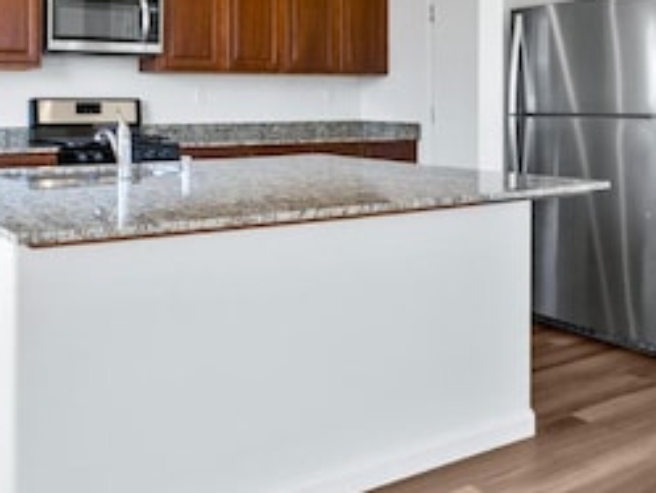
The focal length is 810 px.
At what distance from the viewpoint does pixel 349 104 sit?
605 cm

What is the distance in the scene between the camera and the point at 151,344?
6.48 feet

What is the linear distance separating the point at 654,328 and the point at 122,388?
2629 millimetres

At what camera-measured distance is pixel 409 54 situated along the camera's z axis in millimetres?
5711

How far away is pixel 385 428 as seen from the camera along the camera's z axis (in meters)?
2.51

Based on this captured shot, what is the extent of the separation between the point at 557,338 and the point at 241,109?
2556 millimetres

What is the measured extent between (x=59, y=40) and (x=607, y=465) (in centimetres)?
324

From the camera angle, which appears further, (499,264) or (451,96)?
(451,96)

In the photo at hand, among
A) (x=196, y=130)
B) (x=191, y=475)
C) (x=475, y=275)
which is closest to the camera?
(x=191, y=475)

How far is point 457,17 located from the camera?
5360 mm

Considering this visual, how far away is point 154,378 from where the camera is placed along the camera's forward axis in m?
1.99

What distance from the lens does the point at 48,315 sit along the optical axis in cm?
179

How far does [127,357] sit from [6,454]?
1.12 feet

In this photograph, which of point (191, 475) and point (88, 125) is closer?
point (191, 475)

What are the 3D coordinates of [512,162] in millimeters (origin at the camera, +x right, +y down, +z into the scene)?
(891, -437, 4170)

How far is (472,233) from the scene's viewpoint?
2675mm

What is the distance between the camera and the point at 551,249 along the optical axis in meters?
4.18

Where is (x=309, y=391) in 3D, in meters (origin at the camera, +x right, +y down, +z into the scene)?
(-0.06, 0.38, 2.31)

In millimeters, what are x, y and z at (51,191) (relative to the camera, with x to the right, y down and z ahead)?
(-761, -150, 2147)

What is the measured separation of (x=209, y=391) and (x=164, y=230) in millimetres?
522

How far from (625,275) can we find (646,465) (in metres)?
1.30

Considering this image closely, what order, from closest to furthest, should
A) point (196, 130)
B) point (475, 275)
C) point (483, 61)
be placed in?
point (475, 275) < point (483, 61) < point (196, 130)

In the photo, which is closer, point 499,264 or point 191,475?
point 191,475
